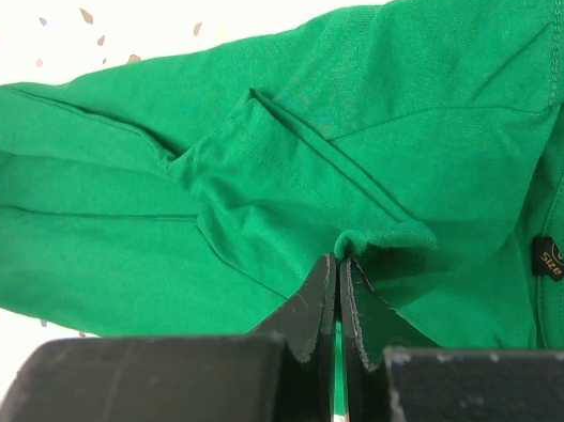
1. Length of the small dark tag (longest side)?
17 mm
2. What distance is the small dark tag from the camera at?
176 mm
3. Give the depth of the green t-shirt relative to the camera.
169 mm
